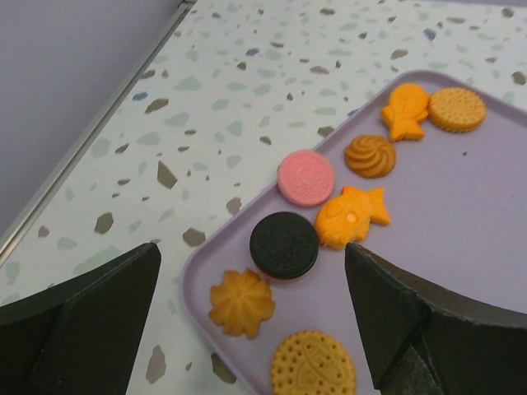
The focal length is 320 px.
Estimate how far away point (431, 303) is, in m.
0.08
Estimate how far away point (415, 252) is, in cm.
21.9
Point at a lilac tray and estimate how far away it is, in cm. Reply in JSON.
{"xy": [456, 187], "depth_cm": 24.5}
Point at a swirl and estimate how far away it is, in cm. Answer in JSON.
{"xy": [370, 155], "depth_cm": 24.9}
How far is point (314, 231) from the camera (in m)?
0.21
